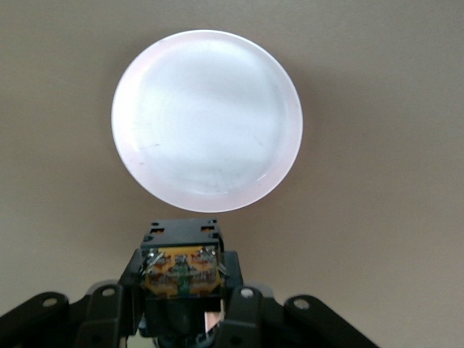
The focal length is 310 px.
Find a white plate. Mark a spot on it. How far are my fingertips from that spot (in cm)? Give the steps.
Where the fingertips would meet: at (187, 269), depth ≈ 16.4 cm
White plate: at (207, 109), depth ≈ 31.3 cm
Forward = object depth - fingertip depth = 31.3 - 16.4 = 14.9 cm
Right of the fingertips ≈ 1.0 cm
Down from the fingertips ≈ -10.5 cm
Distance = √(forward² + right² + down²) = √(14.9² + 1.0² + (-10.5)²) = 18.3 cm
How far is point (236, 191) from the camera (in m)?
0.34
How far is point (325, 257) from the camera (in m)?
0.37
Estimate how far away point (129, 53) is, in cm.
30.2
